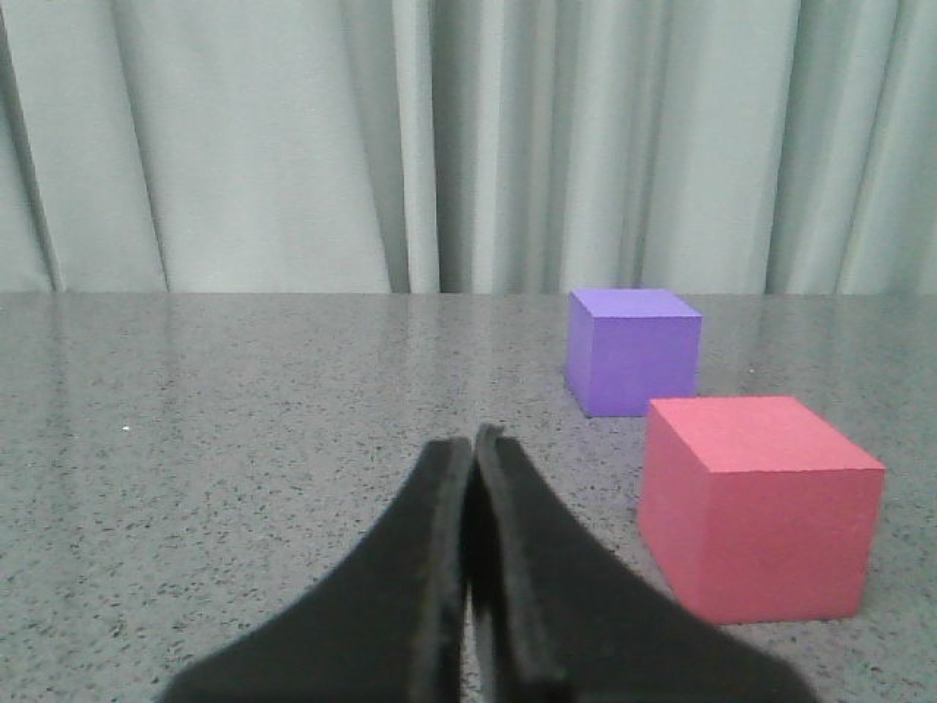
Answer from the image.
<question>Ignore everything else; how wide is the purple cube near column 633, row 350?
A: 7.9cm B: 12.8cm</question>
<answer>A: 7.9cm</answer>
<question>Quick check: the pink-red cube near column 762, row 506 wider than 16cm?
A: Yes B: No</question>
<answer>B: No</answer>
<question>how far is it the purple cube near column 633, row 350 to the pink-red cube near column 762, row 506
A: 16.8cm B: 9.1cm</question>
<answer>A: 16.8cm</answer>
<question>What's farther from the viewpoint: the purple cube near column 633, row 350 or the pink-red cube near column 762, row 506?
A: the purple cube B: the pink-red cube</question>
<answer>A: the purple cube</answer>
